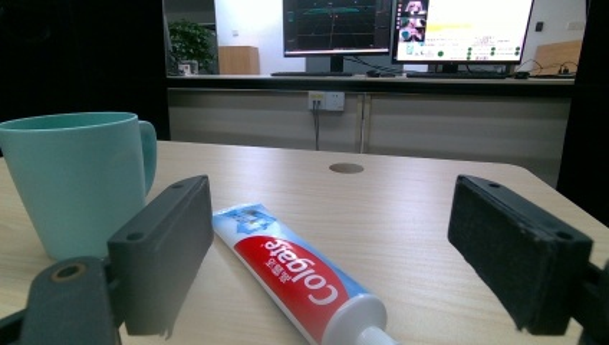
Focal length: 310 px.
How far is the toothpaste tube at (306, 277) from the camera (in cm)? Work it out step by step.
Physical size ≈ 3.5 cm
Opposite edges: (281, 309), (324, 257)
Size in the image = √((324 − 281)² + (309 − 257)²) = 67 px
Distance = focal length × physical size ÷ size in the image = 310 × 3.5 ÷ 67 = 16.2 cm
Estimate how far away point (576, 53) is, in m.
1.46
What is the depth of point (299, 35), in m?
1.74
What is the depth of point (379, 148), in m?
1.45
